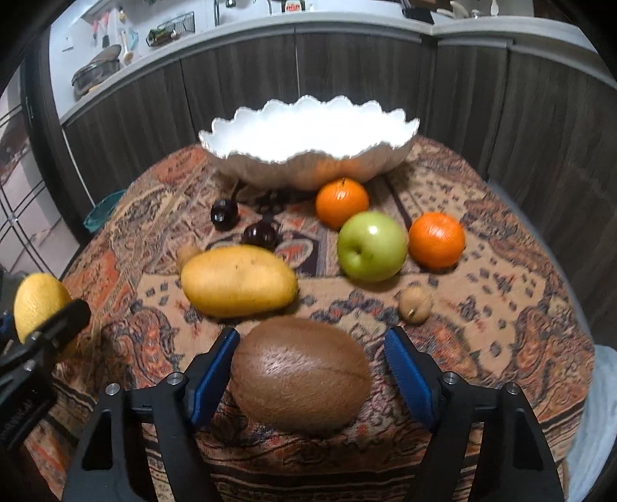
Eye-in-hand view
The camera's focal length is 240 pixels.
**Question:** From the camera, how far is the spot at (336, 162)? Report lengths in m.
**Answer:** 0.19 metres.

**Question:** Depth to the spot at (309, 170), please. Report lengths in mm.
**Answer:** 190 millimetres.

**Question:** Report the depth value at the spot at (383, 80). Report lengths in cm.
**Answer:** 56 centimetres.

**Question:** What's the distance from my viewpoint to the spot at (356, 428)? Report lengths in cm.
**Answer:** 10 centimetres.

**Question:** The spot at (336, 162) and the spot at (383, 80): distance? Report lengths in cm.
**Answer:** 66 centimetres.

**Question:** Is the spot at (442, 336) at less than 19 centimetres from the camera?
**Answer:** Yes.

